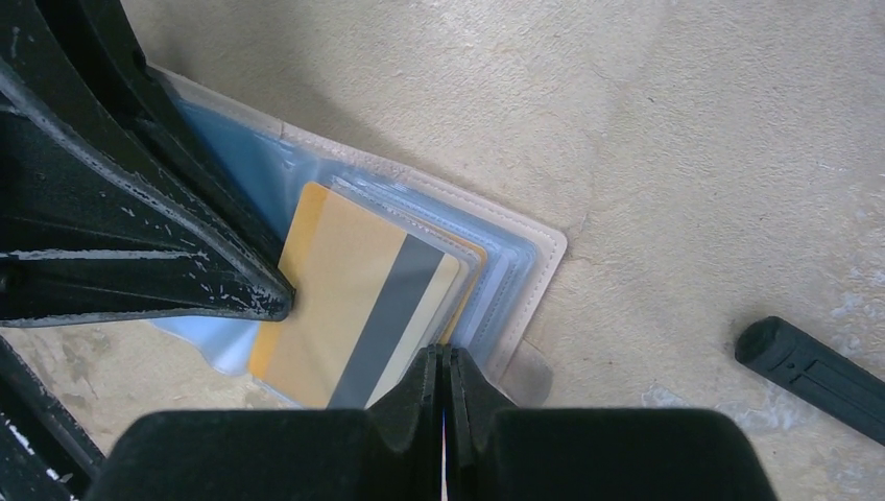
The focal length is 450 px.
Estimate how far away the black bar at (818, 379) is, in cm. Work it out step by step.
True size ≈ 1.7 cm
Endpoints: (806, 400), (834, 352)
Size in pixels = √((834 − 806)² + (400 − 352)²) = 56 px
Depth = focal length × true size ÷ size in pixels = 450 × 1.7 ÷ 56 = 13.7 cm
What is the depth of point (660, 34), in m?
0.13
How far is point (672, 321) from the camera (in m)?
0.15
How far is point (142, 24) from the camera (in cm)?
16.9
